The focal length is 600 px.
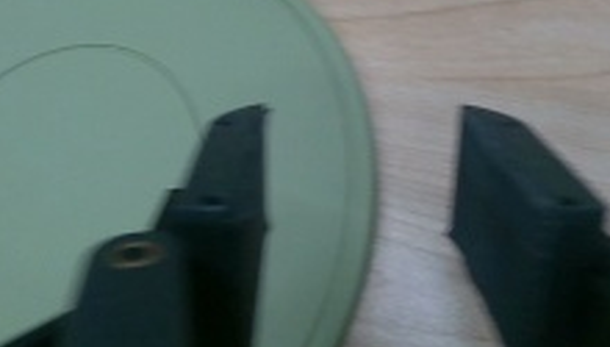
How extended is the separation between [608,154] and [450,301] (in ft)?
0.15

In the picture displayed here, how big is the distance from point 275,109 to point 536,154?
7.6cm

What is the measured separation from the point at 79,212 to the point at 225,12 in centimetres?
6.5

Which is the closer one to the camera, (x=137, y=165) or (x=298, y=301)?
(x=298, y=301)

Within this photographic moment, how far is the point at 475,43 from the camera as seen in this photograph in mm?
144

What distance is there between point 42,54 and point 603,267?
6.08 inches

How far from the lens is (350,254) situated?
131 millimetres

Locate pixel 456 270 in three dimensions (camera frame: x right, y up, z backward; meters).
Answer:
(0.031, -0.020, -0.127)

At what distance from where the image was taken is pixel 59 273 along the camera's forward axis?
14.6 cm

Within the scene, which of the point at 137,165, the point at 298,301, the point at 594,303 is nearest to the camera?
the point at 594,303

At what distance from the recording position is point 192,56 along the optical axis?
159 millimetres

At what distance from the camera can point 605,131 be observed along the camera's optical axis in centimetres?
13.0

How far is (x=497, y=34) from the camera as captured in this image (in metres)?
0.14

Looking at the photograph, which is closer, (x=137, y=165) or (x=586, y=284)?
(x=586, y=284)

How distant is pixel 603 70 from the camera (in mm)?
135

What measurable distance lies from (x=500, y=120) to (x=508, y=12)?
0.06 metres

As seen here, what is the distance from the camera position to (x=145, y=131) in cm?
15.4

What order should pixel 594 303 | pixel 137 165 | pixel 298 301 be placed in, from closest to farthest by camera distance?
pixel 594 303 → pixel 298 301 → pixel 137 165

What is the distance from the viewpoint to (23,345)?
0.228 feet

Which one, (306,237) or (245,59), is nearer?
(306,237)

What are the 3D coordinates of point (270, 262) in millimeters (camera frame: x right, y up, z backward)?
(-8, -19, -135)

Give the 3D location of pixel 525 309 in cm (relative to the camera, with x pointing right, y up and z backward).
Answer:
(2.8, -1.7, -7.8)

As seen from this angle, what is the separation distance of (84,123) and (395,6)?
3.43 inches
